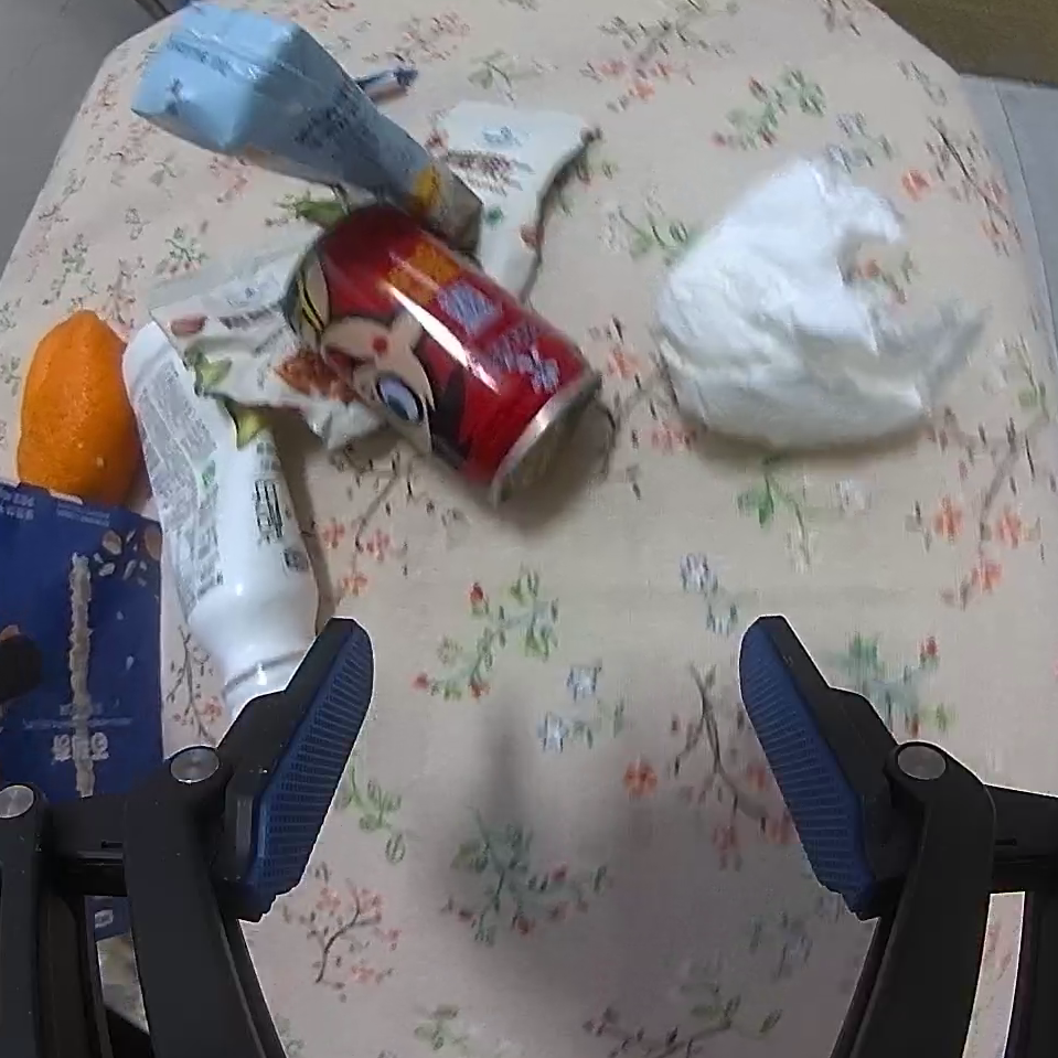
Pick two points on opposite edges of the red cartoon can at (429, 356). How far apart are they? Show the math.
Physical size: about 4.7 cm
Edges: (383, 416), (490, 278)
Apparent size = sqrt((490 - 383)^2 + (416 - 278)^2) = 175 px
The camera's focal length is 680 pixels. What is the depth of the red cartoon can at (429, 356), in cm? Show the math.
Distance = focal length * physical size / apparent size = 680 * 4.7 / 175 = 18.3 cm
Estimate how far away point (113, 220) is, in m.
0.32
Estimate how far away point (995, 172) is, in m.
0.20
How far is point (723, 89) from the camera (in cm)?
23.2
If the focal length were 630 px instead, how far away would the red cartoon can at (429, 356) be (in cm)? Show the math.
Distance = focal length * physical size / apparent size = 630 * 4.7 / 175 = 16.9 cm
